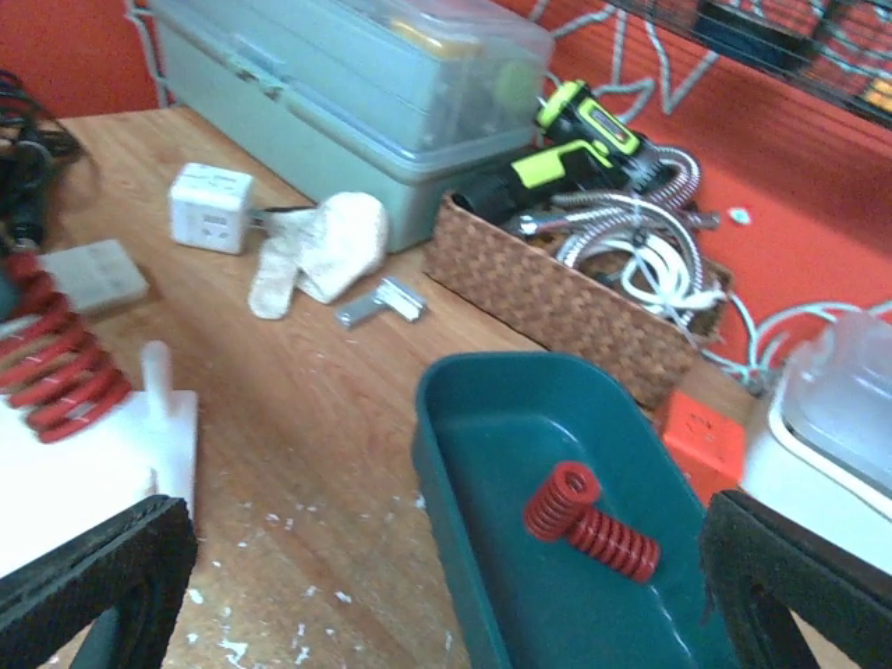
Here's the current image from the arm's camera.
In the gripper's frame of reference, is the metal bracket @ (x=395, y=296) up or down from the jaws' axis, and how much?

117 mm down

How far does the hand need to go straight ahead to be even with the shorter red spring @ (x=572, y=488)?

196 mm

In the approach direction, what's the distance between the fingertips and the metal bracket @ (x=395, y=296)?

376 mm

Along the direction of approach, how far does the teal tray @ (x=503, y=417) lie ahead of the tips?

277 mm

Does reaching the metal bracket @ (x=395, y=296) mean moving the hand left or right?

left

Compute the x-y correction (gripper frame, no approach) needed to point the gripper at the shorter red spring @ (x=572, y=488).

79 mm right; 174 mm down

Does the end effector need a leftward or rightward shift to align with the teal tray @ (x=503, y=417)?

right

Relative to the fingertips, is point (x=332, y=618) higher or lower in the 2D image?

lower

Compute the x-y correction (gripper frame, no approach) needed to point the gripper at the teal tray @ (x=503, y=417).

43 mm right; 177 mm down

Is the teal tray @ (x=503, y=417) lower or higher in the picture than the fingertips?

higher

